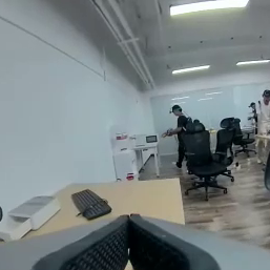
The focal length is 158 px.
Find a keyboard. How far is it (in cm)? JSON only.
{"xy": [91, 205], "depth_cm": 86.1}
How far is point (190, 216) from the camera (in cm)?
177.6
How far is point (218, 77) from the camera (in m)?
4.542
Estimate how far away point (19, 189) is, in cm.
88.1
